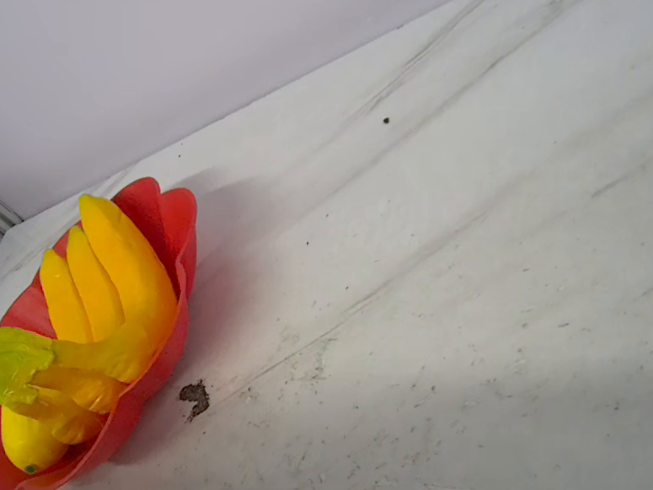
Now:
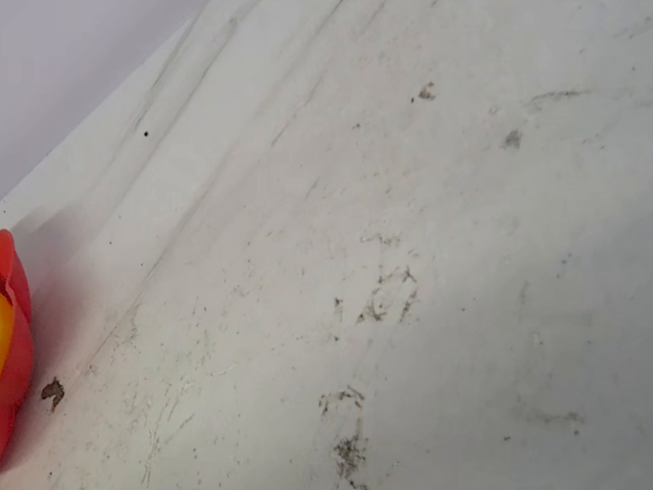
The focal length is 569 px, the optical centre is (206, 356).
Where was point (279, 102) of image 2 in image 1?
[617, 138]
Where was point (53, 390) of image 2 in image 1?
[195, 394]
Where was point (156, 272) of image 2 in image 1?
[366, 307]
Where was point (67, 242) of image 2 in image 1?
[249, 222]
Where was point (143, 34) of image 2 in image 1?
out of view
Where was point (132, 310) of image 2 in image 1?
[322, 343]
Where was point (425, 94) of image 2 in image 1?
out of view
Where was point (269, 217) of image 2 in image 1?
[567, 300]
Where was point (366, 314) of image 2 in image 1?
out of view
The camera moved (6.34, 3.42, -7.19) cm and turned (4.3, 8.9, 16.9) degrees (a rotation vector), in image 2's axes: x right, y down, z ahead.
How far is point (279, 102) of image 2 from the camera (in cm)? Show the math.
Same point in image 1: (617, 138)
Lens distortion: small, but non-square pixels can throw off triangulation
Estimated depth ≈ 35.0 cm
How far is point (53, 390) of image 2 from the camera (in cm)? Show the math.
Same point in image 1: (195, 394)
Lens distortion: small
With the camera's turn undone = (195, 394) rotated by (-4.3, -8.9, -16.9) degrees = (125, 452)
Disparity in x = 125 - 53 = 72 px
Pixels from centre = 125 - 206 = -81 px
Depth = (focal length · move right - pixels from centre · move ahead) / disparity = (569 · 6.34 - (-81) · (-7.19)) / 72 = (3607.46 - 582.39) / 72 = 3025.07 / 72 = 42.0 cm
